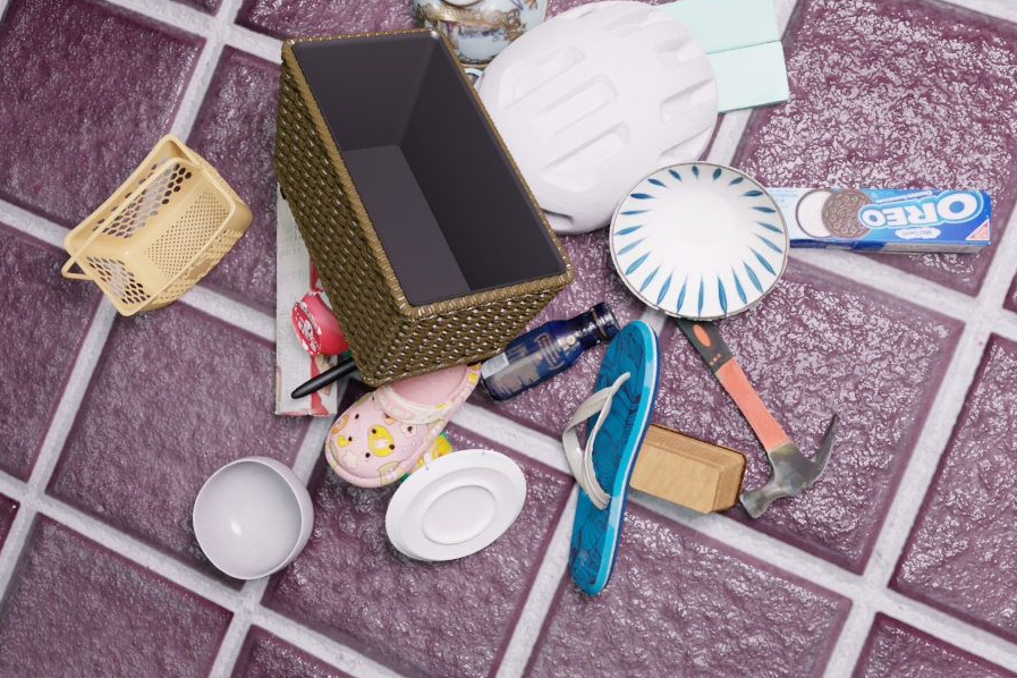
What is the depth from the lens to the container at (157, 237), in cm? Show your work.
Opposite edges: (193, 150), (68, 278)
Physical span across the view: about 20.3 cm
Apparent span = sqrt((193 - 68)^2 + (278 - 150)^2) = 179 px
Focal length: about 1040 px
Depth = focal length * physical span / apparent span = 1040 * 20.3 / 179 = 117.9 cm
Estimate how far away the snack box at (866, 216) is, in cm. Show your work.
Opposite edges: (785, 218), (990, 221)
Physical span across the view: about 21.2 cm
Apparent span = sqrt((990 - 785)^2 + (221 - 218)^2) = 205 px
Depth = focal length * physical span / apparent span = 1040 * 21.2 / 205 = 107.6 cm
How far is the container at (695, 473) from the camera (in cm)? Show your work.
Opposite edges: (638, 454), (741, 488)
Physical span across the view: about 11.2 cm
Apparent span = sqrt((741 - 638)^2 + (488 - 454)^2) = 108 px
Depth = focal length * physical span / apparent span = 1040 * 11.2 / 108 = 107.9 cm
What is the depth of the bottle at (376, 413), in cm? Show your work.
Opposite edges: (462, 365), (363, 487)
Physical span across the view: about 17.5 cm
Apparent span = sqrt((462 - 363)^2 + (487 - 365)^2) = 157 px
Depth = focal length * physical span / apparent span = 1040 * 17.5 / 157 = 115.9 cm
